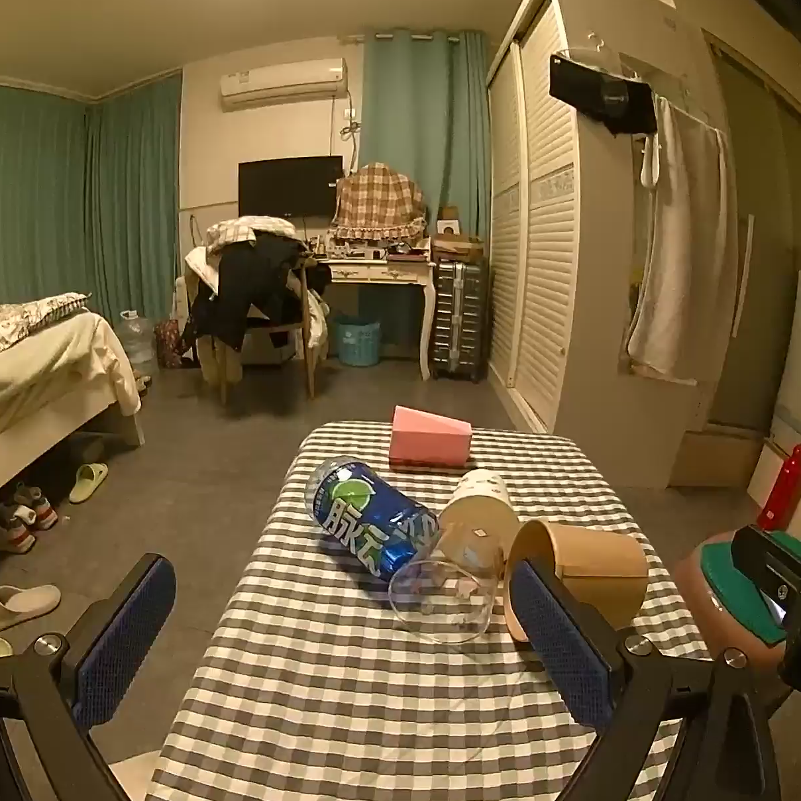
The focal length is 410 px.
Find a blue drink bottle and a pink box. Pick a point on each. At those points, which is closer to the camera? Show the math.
Blue drink bottle: pixel (367, 516), depth ≈ 29.6 cm
Pink box: pixel (427, 436), depth ≈ 45.5 cm
Depths: 29.6 < 45.5
Answer: blue drink bottle
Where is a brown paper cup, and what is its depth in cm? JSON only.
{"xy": [582, 576], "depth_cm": 20.8}
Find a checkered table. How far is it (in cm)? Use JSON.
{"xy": [331, 717], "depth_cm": 20.2}
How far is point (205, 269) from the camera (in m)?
1.56
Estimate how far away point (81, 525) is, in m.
1.09
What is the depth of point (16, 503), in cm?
97.6
